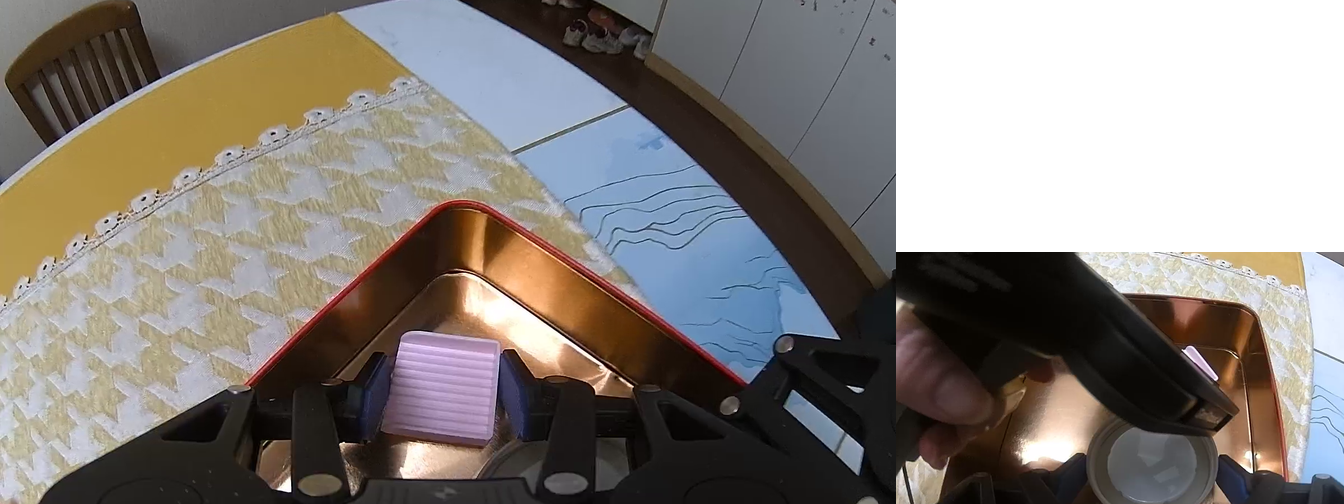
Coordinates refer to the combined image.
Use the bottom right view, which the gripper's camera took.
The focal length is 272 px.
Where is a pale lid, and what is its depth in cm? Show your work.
Location: (1152, 471)
Endpoints: (1086, 466), (1211, 490)
Size in the image = √((1211 - 1086)² + (490 - 466)²) = 127 px
True size ≈ 6.2 cm
Depth = focal length · true size / size in the image = 272 · 6.2 / 127 = 13.3 cm
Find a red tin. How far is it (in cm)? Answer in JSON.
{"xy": [1264, 351], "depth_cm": 16.4}
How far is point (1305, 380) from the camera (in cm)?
22.6
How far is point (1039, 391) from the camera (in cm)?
21.0
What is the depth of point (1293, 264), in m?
0.338
